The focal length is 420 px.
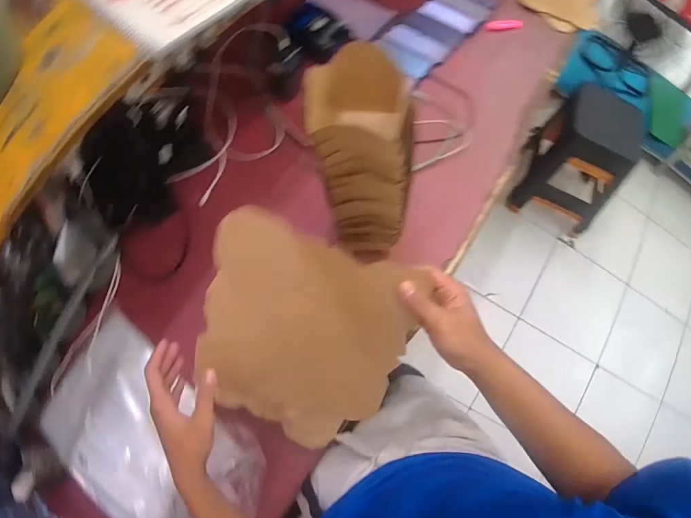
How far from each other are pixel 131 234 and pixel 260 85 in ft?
1.397

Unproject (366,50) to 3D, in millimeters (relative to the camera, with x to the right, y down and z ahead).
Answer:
(17, -227, 420)

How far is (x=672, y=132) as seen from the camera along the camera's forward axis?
1492 mm

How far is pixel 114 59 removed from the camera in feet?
1.260

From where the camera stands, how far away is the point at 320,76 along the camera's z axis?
42.7 cm

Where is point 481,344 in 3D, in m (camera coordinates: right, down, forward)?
(0.141, 0.092, 0.422)

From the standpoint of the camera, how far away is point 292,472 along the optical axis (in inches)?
24.80

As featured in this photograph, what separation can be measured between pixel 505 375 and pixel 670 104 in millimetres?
1967

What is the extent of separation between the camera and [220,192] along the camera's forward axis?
2.595 feet

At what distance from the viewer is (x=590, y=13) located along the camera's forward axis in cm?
98.7

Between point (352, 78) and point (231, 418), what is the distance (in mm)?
554

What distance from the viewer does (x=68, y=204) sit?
702 mm

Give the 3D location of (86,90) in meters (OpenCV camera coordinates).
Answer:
(-0.291, -0.170, 0.368)

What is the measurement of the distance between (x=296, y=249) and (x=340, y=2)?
0.800 meters

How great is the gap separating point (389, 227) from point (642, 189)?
1546 millimetres

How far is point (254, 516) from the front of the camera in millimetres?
616

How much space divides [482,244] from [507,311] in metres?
0.275

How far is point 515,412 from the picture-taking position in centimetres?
41.2
